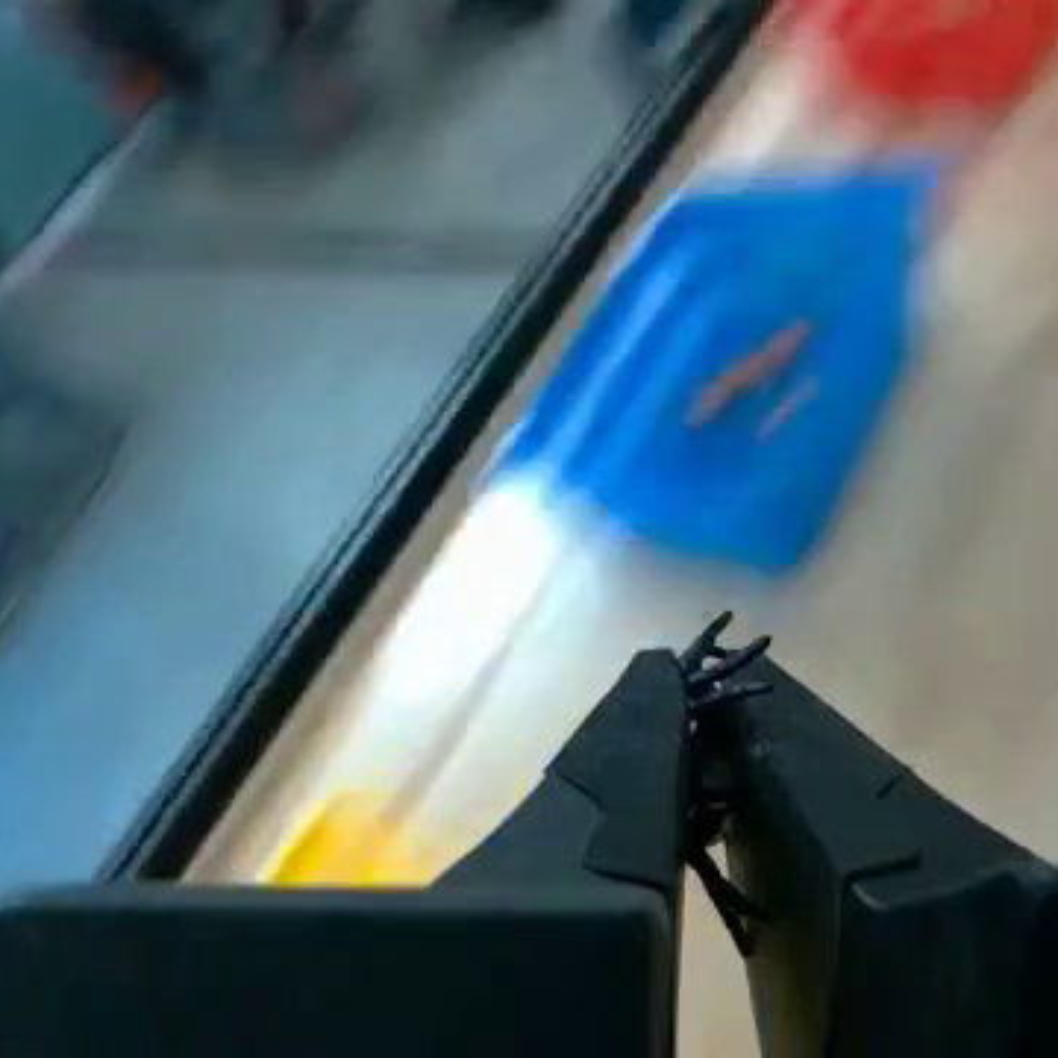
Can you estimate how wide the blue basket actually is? 4.7 inches.
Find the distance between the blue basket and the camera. 15.2 inches.
